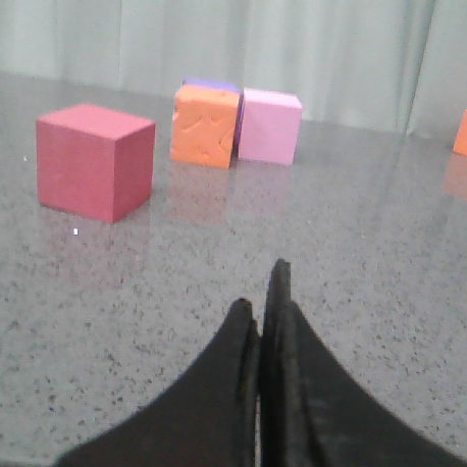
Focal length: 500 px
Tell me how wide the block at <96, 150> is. Maybe 8.0 centimeters.
